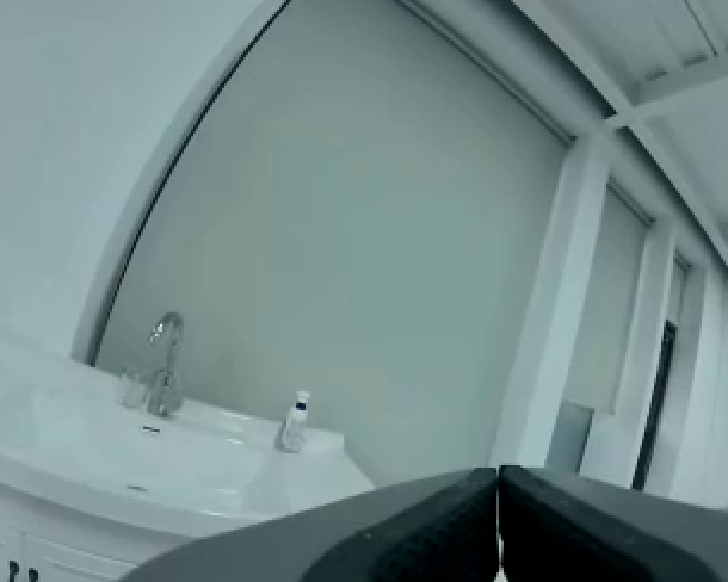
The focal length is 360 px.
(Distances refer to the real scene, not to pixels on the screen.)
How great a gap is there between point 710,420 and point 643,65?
9.646 ft

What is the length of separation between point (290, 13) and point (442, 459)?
1.799 meters

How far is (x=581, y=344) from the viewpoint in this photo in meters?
1.683

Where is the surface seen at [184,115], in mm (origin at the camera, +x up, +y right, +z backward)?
(490, -538, -1012)

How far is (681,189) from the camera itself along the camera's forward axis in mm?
1636

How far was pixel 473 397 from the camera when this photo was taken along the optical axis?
4.635 ft

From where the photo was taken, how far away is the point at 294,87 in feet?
3.956

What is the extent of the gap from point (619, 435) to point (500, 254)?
1.426 m

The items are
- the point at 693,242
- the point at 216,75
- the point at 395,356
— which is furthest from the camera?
the point at 693,242

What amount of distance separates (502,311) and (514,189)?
22.63 inches

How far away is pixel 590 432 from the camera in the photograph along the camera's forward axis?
1.871m

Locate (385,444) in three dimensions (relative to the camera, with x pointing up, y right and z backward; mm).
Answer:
(-562, 57, -1280)

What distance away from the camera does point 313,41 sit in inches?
48.17

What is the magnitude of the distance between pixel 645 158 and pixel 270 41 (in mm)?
2099

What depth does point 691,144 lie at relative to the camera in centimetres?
147.1

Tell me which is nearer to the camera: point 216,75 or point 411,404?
point 216,75

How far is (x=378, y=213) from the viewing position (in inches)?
51.15

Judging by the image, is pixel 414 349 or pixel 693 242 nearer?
pixel 414 349

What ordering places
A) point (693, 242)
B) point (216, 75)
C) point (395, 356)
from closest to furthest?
point (216, 75) < point (395, 356) < point (693, 242)

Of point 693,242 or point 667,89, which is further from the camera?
point 693,242

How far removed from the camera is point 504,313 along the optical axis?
1.480m

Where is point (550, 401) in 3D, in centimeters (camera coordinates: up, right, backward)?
(-50.1, 79.0, -138.6)

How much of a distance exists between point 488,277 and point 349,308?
60.7 cm
